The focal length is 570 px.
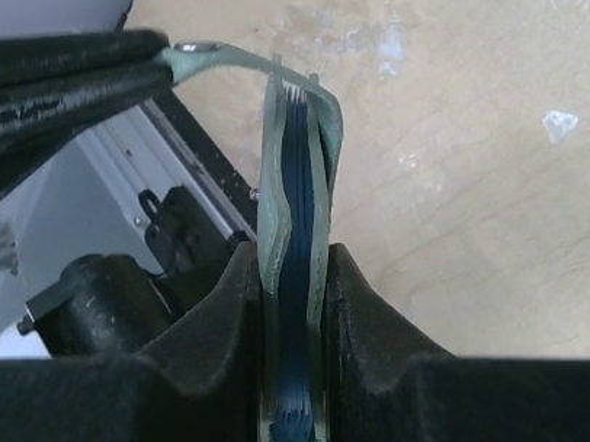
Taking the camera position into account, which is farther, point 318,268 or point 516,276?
point 516,276

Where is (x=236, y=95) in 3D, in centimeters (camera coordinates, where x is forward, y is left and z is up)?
(43.1, 4.5, 9.6)

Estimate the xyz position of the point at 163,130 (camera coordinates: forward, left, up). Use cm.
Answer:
(49.5, 11.5, 7.9)

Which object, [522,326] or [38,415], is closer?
[38,415]

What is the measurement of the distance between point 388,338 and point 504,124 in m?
0.26

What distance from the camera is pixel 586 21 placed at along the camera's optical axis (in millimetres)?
275

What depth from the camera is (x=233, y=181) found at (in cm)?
45.0

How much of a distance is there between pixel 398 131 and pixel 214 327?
0.916 feet

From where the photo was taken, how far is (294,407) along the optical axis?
0.377ft

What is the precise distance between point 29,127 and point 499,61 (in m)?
0.26

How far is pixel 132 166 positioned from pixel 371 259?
0.833ft

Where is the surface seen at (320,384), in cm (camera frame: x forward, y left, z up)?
(11.5, -0.5, -3.3)

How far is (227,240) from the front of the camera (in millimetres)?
454

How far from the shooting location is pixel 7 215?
672 mm

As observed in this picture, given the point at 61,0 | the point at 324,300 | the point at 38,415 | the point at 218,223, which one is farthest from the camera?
the point at 61,0

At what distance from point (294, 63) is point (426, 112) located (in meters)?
0.11

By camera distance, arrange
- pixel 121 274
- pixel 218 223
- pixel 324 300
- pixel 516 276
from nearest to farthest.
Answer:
pixel 324 300 → pixel 516 276 → pixel 121 274 → pixel 218 223

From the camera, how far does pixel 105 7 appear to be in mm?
524

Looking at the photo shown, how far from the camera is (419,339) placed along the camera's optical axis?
0.09m

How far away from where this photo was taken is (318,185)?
0.13 metres

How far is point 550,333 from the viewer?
12.25 inches

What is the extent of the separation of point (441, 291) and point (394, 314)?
0.26 metres
